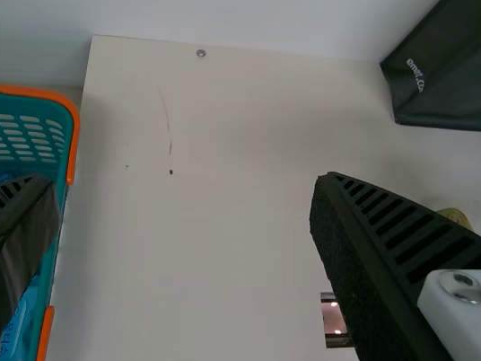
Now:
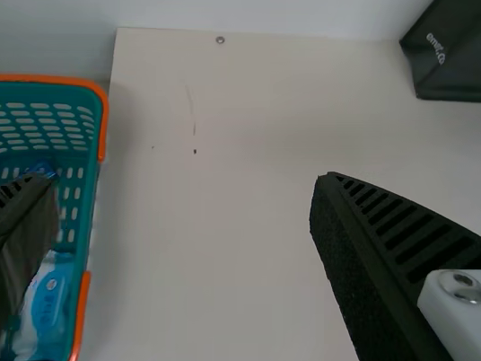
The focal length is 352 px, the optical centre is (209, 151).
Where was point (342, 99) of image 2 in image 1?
[322, 120]
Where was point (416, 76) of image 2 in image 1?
[396, 101]
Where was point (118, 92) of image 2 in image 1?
[91, 106]
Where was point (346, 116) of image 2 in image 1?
[326, 138]
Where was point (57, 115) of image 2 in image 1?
[24, 127]
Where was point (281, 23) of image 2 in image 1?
[264, 39]
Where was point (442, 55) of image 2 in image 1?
[422, 81]
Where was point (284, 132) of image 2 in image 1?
[263, 153]
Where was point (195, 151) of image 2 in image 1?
[170, 170]
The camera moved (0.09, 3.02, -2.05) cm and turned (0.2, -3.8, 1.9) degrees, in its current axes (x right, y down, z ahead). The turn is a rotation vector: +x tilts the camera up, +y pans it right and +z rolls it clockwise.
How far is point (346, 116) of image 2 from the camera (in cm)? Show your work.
Match in image 1: (326, 138)
Lens distortion: small
Corrected for the turn = (326, 138) rotated by (-0.2, 3.8, -1.9) degrees = (352, 135)
Disparity in y = 135 − 116 = 19 px
Pixels from centre = 135 − 151 = -16 px
Depth = (focal length × move down − pixels from centre × move ahead) ÷ disparity = (352 × 3.02 − (-16) × (-2.05)) ÷ 19 = (1063.04 − 32.8) ÷ 19 = 1030.24 ÷ 19 = 54.2 cm
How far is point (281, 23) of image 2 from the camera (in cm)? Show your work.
Match in image 1: (264, 39)
Lens distortion: small
Corrected for the turn = (264, 39) rotated by (-0.2, 3.8, -1.9) degrees = (284, 37)
Disparity in y = 37 − 23 = 14 px
Pixels from centre = 37 − 151 = -114 px
Depth = (focal length × move down − pixels from centre × move ahead) ÷ disparity = (352 × 3.02 − (-114) × (-2.05)) ÷ 14 = (1063.04 − 233.7) ÷ 14 = 829.34 ÷ 14 = 59.2 cm
